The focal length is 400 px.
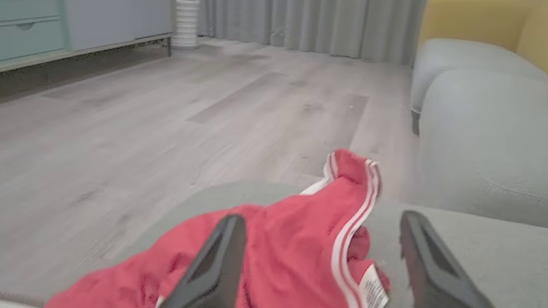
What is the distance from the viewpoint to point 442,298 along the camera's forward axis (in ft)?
0.24

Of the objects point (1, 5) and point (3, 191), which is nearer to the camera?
point (3, 191)

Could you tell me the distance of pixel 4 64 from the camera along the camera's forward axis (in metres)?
1.82

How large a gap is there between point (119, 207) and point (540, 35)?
2230 mm

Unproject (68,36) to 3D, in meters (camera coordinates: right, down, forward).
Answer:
(-0.999, -0.573, 2.123)

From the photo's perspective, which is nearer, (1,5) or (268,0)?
(1,5)

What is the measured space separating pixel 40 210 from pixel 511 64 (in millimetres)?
1937

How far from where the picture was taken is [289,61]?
328.0 centimetres

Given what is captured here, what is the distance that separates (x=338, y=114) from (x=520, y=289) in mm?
1776

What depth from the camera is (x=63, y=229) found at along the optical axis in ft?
3.34

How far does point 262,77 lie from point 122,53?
111.5 cm

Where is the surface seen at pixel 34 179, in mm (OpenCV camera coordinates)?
(-704, 78, 1250)

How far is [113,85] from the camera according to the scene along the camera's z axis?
226.1 cm

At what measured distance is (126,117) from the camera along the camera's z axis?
1808mm

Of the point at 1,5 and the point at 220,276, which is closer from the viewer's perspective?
the point at 220,276

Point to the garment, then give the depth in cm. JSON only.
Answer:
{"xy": [295, 263], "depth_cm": 28.9}

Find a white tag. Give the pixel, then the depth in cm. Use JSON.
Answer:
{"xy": [373, 290], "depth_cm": 27.2}

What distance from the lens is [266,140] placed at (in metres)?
1.66

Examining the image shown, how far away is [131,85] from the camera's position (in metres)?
2.29
